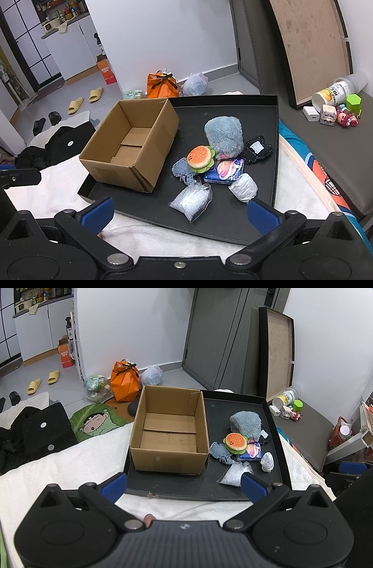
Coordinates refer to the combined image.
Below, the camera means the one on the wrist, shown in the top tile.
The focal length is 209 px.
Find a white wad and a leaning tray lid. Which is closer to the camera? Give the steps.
White wad: pixel (244, 188), depth ≈ 34.5 cm
Leaning tray lid: pixel (308, 34), depth ≈ 49.2 cm
Comparison: 34.5 < 49.2
Closer: white wad
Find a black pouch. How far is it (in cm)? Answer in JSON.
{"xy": [257, 148], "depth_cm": 40.6}
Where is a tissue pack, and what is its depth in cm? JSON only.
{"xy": [226, 174], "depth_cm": 39.0}
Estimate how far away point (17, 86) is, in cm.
234.5
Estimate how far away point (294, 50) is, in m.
0.50
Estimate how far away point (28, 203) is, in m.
0.50
